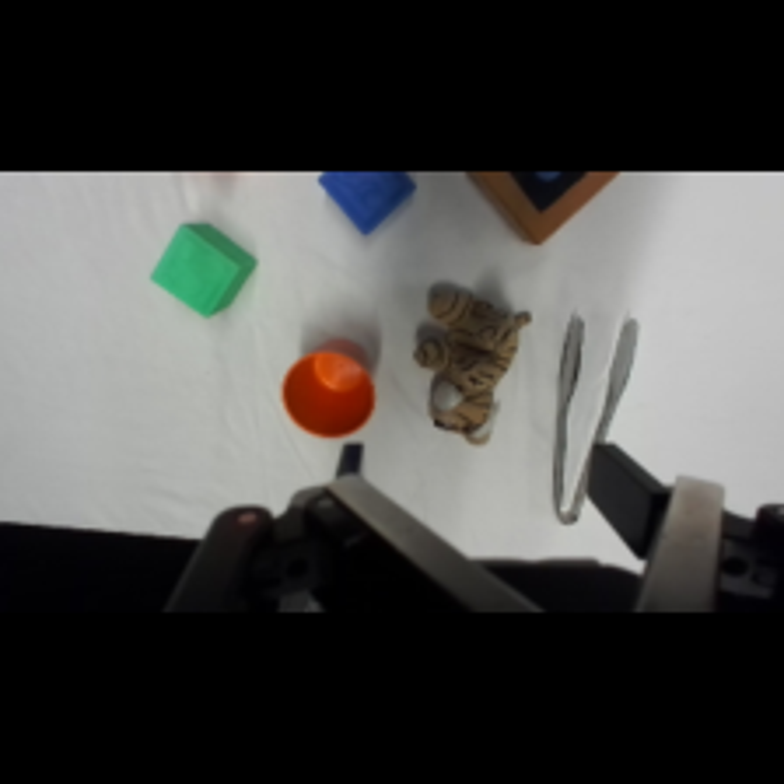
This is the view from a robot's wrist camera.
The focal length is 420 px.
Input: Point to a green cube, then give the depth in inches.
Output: (204, 267), 14 inches
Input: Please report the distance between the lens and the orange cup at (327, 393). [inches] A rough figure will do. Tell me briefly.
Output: Looks like 17 inches.
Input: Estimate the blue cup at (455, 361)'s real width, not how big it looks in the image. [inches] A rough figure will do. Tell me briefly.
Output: There isn't a blue cup in this view.
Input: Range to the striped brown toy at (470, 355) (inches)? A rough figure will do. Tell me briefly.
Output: 15 inches or so.
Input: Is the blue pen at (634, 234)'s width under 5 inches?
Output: I don't see the blue pen anywhere in the frame.
